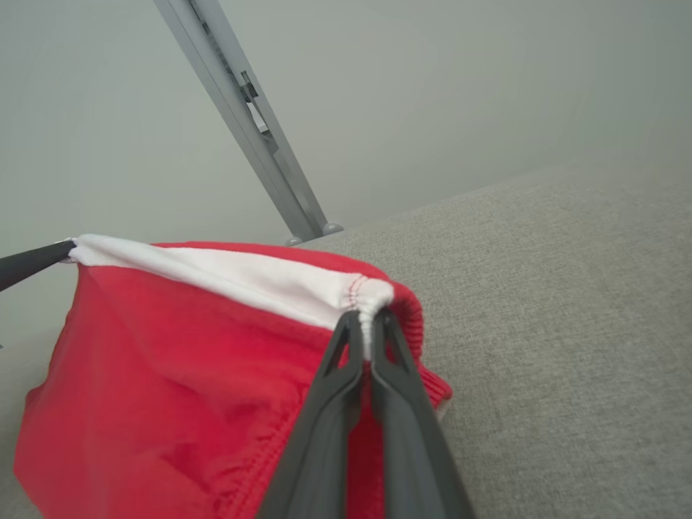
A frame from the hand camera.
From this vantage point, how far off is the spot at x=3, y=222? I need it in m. about 0.742 m
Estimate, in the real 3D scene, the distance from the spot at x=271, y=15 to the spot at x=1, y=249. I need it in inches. about 29.8 in
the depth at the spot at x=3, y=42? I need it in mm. about 550 mm
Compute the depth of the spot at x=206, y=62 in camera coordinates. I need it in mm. about 544 mm
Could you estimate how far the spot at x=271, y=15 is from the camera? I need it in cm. about 50.5 cm
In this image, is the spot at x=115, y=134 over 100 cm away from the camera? no
